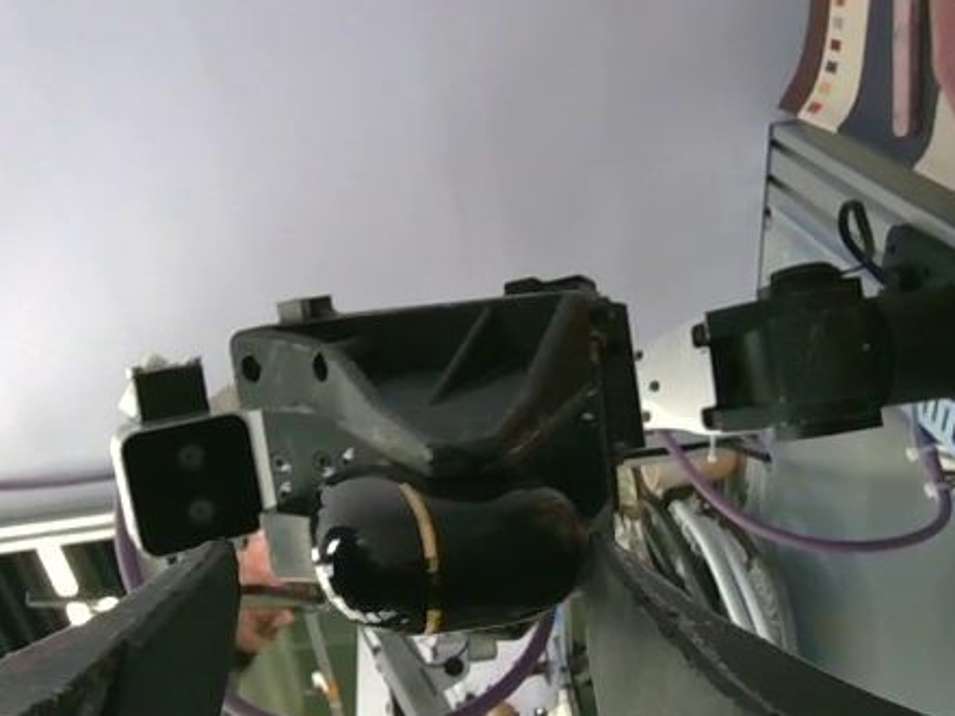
Q1. So how far away from us is the case in this picture?
A1. 13.3 cm.

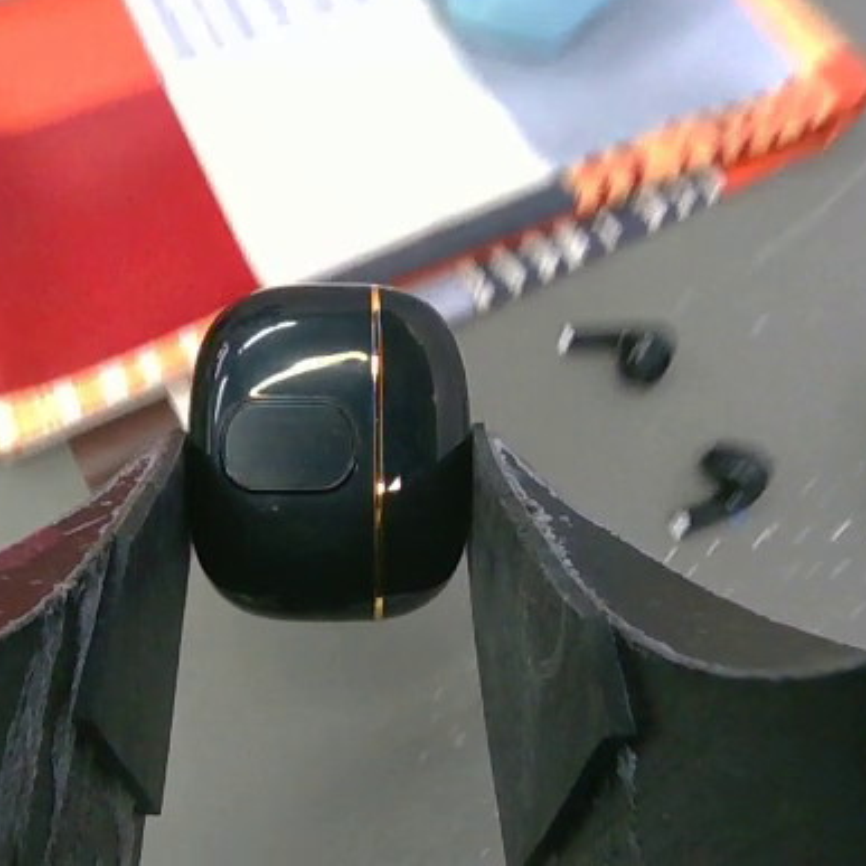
Q2. So how far away from us is the glossy black charging case in this picture?
A2. 13.2 cm.

